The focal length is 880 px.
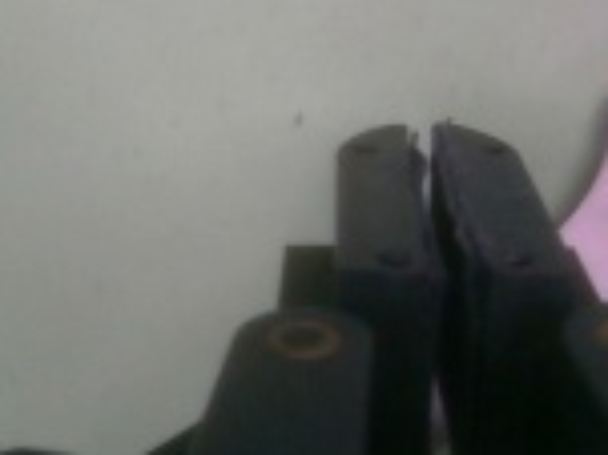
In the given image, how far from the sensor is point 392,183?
89 millimetres

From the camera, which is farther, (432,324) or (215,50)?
(215,50)

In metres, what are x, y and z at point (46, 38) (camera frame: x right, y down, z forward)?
(-0.038, -0.028, 0.129)

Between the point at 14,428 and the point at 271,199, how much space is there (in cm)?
4.9

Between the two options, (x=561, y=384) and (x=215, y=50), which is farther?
(x=215, y=50)

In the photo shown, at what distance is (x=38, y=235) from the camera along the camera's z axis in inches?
5.08

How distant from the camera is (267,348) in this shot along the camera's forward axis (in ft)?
0.230

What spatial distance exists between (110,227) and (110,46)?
27 mm

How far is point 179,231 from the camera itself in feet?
0.417

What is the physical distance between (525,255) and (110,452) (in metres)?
0.074

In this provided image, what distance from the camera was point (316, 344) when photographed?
7.1 cm

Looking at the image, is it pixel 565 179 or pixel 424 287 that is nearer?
pixel 424 287

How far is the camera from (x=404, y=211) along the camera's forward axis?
84 mm

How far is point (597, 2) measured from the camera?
0.122 metres

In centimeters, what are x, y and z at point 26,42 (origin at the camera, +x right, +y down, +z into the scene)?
(-4.1, -2.8, 13.0)

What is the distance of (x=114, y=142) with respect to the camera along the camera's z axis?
12.8cm

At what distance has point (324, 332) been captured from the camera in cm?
7.2

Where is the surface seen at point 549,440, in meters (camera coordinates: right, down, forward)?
(0.021, 0.018, 0.075)

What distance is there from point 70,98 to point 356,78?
4.2 centimetres
